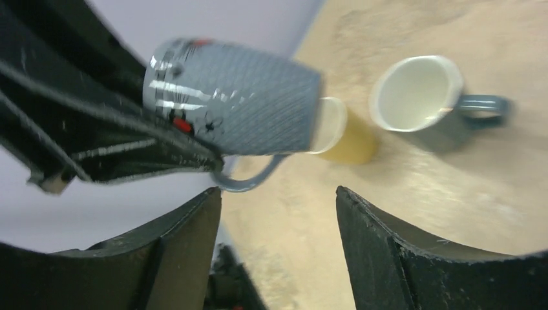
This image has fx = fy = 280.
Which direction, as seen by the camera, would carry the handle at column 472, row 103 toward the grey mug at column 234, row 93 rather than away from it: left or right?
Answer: left
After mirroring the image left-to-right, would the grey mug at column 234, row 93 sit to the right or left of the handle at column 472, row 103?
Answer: right
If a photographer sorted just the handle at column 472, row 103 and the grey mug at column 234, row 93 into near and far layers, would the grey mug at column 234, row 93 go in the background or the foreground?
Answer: the foreground
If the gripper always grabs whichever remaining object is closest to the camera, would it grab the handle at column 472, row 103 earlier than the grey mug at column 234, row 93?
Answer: no
